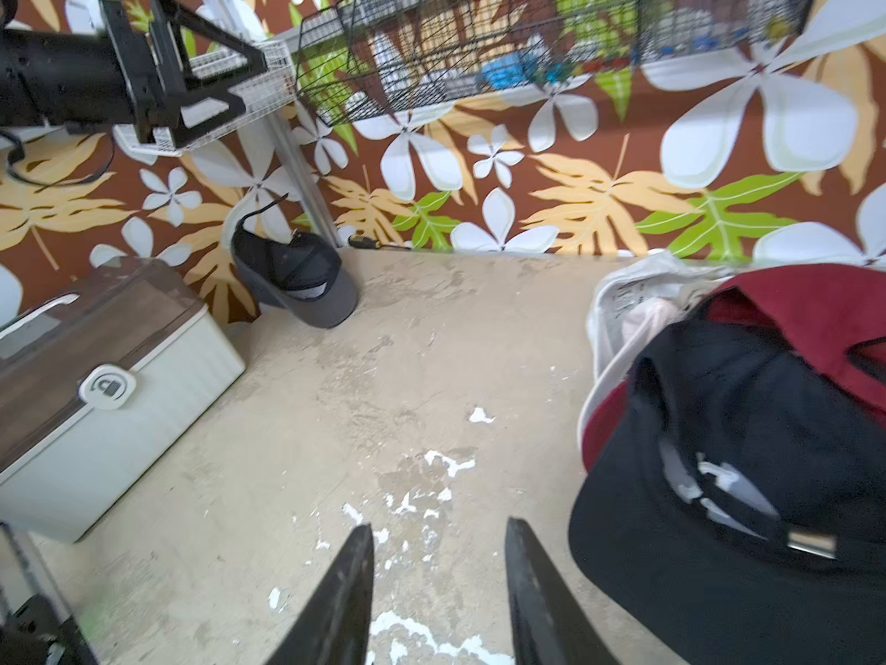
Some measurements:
forward reach from the jaw tips to the metal buckle at [810, 543] ... 9.4 cm
forward reach from the jaw tips to the red cap at [839, 311] ... 18.0 cm
lateral correction for the metal buckle at [810, 543] ... right
sideways move to the red cap at [839, 311] ... 28.2 cm right
